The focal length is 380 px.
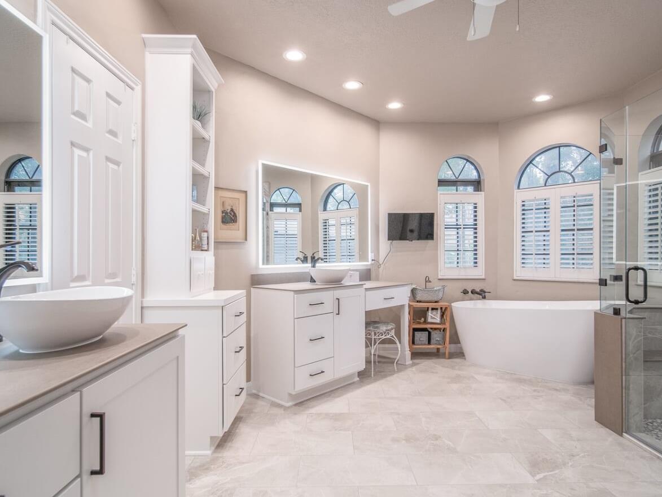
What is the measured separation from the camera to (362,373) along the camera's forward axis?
3.63m

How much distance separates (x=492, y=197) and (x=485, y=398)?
99.6 inches

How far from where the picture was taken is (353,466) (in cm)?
203

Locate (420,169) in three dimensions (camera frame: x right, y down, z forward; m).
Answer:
(1.08, -0.95, 4.61)

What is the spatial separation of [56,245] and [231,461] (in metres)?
1.41

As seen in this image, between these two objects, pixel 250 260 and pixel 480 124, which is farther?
pixel 480 124

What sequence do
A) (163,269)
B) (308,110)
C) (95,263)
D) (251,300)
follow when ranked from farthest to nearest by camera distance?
(308,110) → (251,300) → (163,269) → (95,263)

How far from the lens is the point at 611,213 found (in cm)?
252

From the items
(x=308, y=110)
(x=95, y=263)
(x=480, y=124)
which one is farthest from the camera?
(x=480, y=124)

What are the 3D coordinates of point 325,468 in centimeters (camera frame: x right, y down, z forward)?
(-3, 116, 202)

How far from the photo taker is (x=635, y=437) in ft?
7.51

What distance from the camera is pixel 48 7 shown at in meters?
1.44

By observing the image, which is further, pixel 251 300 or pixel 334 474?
pixel 251 300

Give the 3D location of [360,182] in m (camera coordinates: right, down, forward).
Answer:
(0.33, -0.74, 4.27)

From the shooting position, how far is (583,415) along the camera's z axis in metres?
2.65

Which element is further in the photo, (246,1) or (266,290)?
(266,290)

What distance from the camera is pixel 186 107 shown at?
2.25m

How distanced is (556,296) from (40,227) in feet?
14.9

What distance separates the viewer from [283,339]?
9.41ft

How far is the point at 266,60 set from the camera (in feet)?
10.3

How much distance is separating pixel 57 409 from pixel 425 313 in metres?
3.96

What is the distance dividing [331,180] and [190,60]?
6.26 ft
